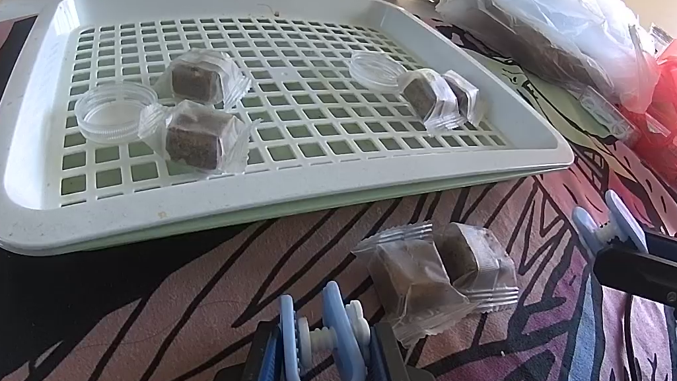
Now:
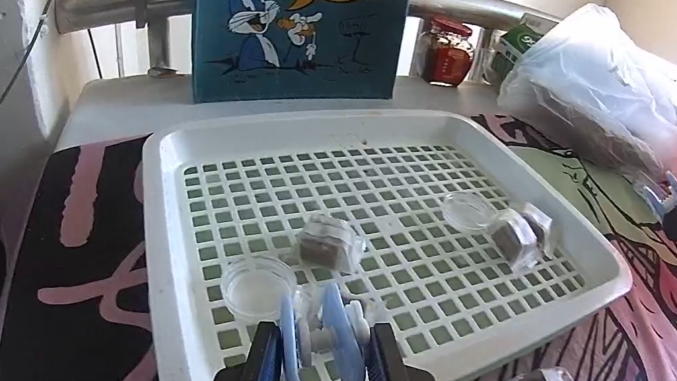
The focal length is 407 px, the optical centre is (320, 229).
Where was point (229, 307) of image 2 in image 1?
[83, 132]
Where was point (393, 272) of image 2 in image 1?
[279, 111]
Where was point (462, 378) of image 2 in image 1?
[340, 196]
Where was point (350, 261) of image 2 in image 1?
[224, 88]
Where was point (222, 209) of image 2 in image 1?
[107, 56]
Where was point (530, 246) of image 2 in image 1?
[449, 105]
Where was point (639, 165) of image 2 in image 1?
[587, 81]
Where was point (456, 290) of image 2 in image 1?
[352, 133]
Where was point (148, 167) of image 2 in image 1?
[39, 22]
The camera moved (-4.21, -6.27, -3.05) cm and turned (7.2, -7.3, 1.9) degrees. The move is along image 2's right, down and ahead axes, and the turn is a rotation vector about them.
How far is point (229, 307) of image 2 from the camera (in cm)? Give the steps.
In image 1: (83, 132)
Lens distortion: too large to triangulate
Estimated depth ≈ 21.1 cm
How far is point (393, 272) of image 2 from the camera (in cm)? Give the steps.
In image 1: (279, 111)
Lens distortion: small
Corrected for the turn = (279, 111) rotated by (-7.2, 7.3, -1.9) degrees = (329, 166)
Disparity in y = 166 − 272 = -106 px
Pixels from centre = 166 − 229 = -63 px
Depth = (focal length × move down − pixels from centre × move ahead) / disparity = (407 × (-6.27) − (-63) × (-3.05)) / (-106) = (-2551.89 − 192.15) / (-106) = -2744.04 / (-106) = 25.9 cm
